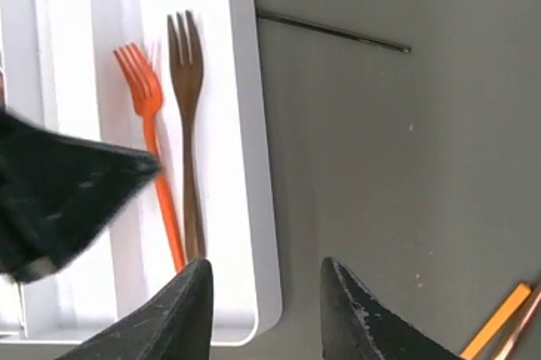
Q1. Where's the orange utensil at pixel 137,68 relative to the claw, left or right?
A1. Left

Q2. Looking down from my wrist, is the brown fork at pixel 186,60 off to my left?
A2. Yep

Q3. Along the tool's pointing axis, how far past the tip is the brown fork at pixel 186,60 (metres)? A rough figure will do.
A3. 0.23 m

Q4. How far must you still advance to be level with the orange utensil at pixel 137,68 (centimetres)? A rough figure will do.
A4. 23 cm

